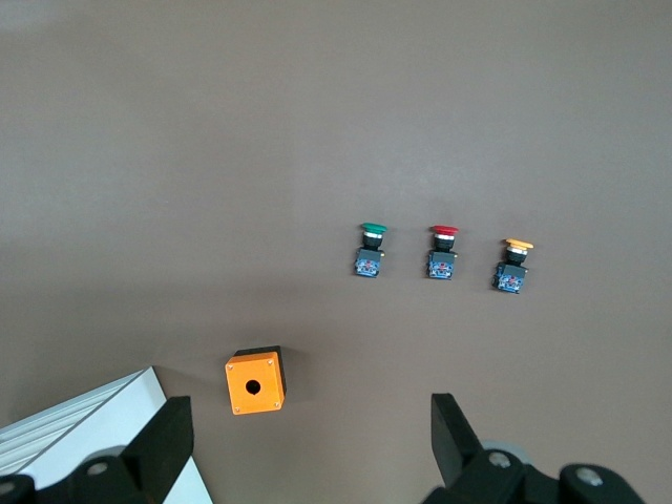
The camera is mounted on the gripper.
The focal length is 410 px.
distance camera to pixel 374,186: 62.3 cm
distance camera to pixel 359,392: 65.2 cm
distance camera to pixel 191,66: 61.3 cm
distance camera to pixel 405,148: 61.7 cm
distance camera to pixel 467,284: 63.3 cm
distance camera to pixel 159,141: 62.4 cm
